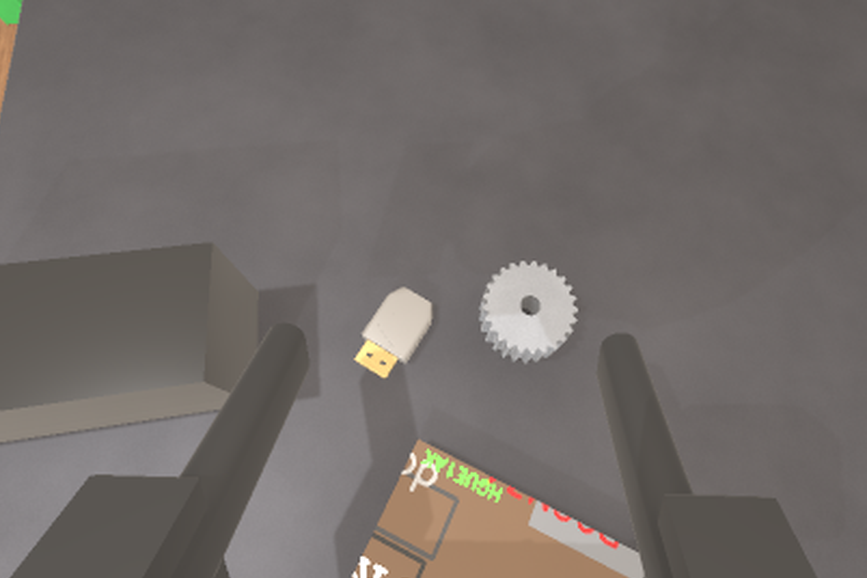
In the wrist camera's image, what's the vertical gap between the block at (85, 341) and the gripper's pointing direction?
The block at (85, 341) is 0.007 m up.

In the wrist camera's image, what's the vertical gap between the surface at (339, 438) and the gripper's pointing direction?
The surface at (339, 438) is 0.053 m down.

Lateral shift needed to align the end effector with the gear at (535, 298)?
For the gear at (535, 298): 0.029 m to the right.

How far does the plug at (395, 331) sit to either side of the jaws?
Close to 0.026 m to the left.

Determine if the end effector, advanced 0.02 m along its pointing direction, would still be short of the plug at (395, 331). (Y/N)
Y

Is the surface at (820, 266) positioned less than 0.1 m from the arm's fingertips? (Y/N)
N

